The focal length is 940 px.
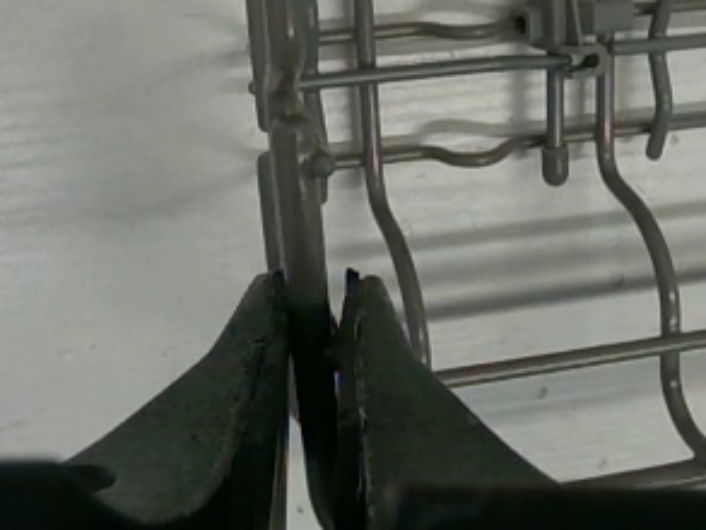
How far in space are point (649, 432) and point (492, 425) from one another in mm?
47

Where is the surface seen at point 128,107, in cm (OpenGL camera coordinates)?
(-4.9, 3.5, -20.6)

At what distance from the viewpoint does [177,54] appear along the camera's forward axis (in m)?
0.203

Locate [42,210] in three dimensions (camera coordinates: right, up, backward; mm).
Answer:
(-70, 12, -211)

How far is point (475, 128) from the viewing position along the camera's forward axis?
22.3cm

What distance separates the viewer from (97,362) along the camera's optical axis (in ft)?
0.747

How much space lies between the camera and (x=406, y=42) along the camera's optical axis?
0.210 metres

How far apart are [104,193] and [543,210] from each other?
10.6 centimetres

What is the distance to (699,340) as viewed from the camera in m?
0.254

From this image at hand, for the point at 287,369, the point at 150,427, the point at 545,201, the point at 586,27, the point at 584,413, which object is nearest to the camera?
the point at 150,427

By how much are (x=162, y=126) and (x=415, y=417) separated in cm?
13.5

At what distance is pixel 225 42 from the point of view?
0.670 feet

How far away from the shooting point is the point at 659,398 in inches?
10.44

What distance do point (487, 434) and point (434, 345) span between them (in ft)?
0.514

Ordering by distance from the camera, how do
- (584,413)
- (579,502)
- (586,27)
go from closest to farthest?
(579,502) → (586,27) → (584,413)

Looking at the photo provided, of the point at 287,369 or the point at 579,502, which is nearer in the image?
the point at 579,502

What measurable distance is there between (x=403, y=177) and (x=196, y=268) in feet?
0.176

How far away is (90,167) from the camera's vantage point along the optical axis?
0.687 feet

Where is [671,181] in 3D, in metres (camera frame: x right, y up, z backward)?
(0.082, 0.021, -0.239)

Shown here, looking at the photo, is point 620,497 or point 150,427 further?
point 150,427

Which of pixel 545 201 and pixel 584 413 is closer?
pixel 545 201

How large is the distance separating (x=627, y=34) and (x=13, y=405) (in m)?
0.171

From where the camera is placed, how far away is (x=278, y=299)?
5.27 inches
